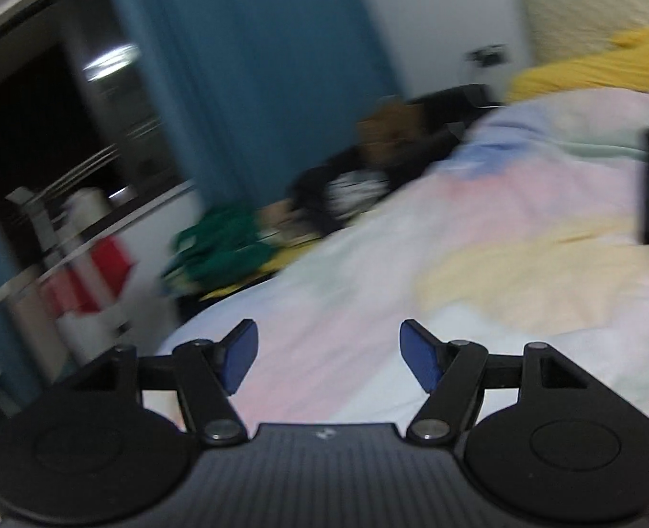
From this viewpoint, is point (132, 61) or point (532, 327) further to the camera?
point (132, 61)

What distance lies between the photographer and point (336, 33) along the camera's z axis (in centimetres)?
155.8

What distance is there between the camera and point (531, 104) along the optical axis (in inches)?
29.44

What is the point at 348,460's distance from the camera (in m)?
0.05

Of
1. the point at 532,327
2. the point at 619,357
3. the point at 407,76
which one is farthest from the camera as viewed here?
the point at 407,76

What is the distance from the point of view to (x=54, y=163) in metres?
1.42

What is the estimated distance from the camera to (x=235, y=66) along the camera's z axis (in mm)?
1428

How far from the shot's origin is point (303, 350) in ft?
1.45

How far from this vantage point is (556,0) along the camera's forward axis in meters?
0.71

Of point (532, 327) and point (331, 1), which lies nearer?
point (532, 327)

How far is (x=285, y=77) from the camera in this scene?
1.53 metres

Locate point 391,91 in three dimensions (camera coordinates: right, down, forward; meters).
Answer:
(0.365, -0.941, 1.768)

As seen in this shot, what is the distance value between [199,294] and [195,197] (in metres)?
0.52

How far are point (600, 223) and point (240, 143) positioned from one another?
1.46 metres

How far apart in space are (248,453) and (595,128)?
818mm

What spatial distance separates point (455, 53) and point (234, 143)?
3.627 feet

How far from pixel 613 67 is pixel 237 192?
1544 millimetres

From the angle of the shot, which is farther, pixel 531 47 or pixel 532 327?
pixel 531 47

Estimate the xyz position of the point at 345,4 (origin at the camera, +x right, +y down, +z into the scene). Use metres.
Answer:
(0.109, -1.377, 1.533)

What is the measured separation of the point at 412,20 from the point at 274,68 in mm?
734

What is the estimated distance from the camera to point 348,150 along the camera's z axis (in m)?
1.71

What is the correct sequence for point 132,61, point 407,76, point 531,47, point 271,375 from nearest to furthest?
1. point 271,375
2. point 531,47
3. point 132,61
4. point 407,76

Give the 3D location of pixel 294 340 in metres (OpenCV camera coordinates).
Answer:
(-0.041, 0.102, 0.466)
